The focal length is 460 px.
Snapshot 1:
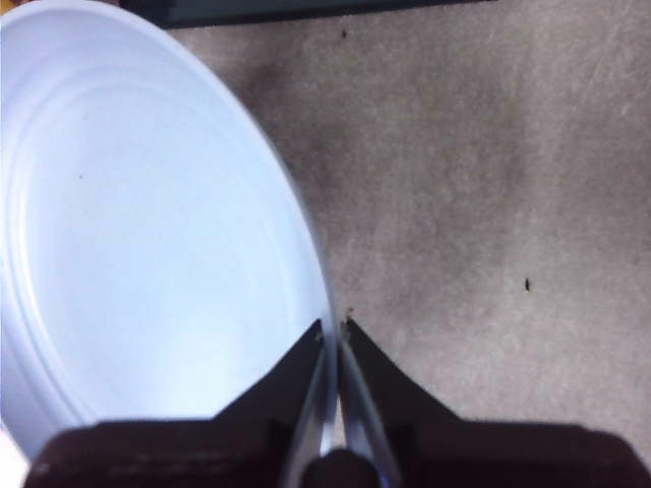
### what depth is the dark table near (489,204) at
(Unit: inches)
About 9.0 inches

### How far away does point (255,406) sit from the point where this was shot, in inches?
About 3.3 inches

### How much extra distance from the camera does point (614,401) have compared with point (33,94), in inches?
About 1.4 inches

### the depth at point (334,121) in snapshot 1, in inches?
About 10.2 inches

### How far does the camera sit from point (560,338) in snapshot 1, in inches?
About 8.5 inches

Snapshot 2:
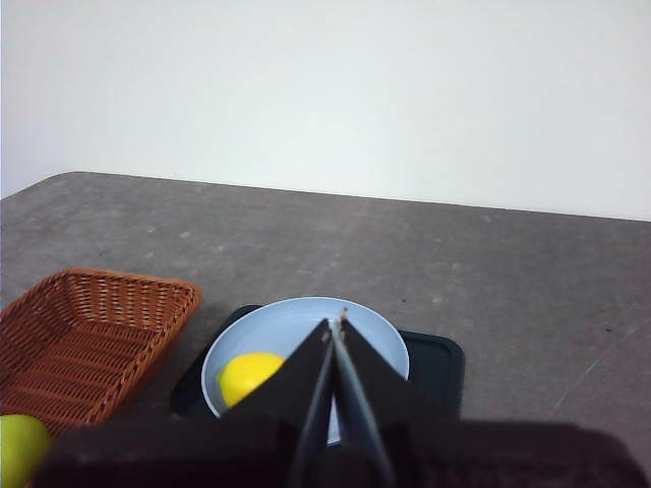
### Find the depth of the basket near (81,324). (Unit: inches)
About 21.1 inches

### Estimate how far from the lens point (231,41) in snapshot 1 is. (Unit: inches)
About 11.3 inches

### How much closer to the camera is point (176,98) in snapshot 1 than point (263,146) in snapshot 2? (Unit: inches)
27.5 inches

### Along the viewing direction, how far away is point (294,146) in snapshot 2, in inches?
About 32.7 inches

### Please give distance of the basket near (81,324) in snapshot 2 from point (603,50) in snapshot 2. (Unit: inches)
About 29.9 inches

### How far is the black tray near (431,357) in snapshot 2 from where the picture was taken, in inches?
About 18.9 inches

